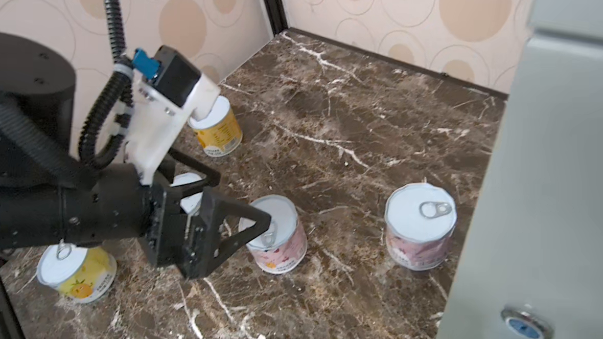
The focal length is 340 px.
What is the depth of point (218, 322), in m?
0.430
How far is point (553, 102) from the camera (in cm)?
10.3
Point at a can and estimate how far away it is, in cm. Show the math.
Pixel: (422, 217)
Edges: (386, 226), (454, 226)
Apparent size = 454 - 386 = 68 px
True size ≈ 6.9 cm
Depth = focal length * true size / apparent size = 340 * 6.9 / 68 = 34.5 cm
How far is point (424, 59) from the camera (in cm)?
62.1
